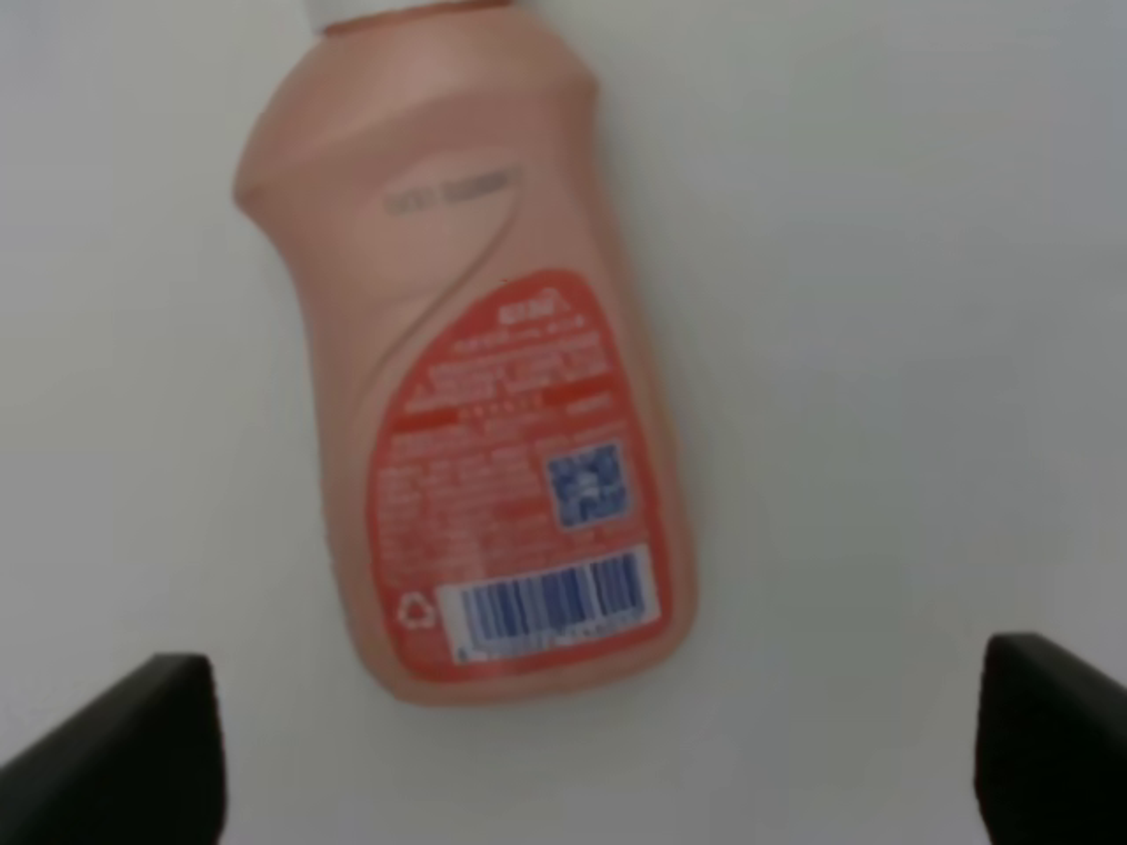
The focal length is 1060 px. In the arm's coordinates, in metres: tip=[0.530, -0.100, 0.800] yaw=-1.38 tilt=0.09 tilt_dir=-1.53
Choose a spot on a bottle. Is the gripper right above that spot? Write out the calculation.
Bottle: pixel (485, 405)
Spot straight below the gripper: (569, 544)
Error right in the picture ≈ -0.012 m
Error up in the picture ≈ 0.020 m
Picture right, in the arm's axes = (cos(yaw), sin(yaw)) = (cos(-1.38), sin(-1.38)) = (0.190, -0.982)
Picture up, in the arm's axes = (-sin(yaw), cos(yaw)) = (0.982, 0.190)
Move = error right × picture right + error up × picture up = -0.012 × (0.190, -0.982) + 0.020 × (0.982, 0.190) = (0.017, 0.016) m
New position = tip + move = (0.530, -0.100) + (0.017, 0.016) = (0.547, -0.084) m
Length of the move = √(0.017² + 0.016²) = 0.023 m
Lined up (within 0.02 m)? 0.023 ≥ 0.02, so no
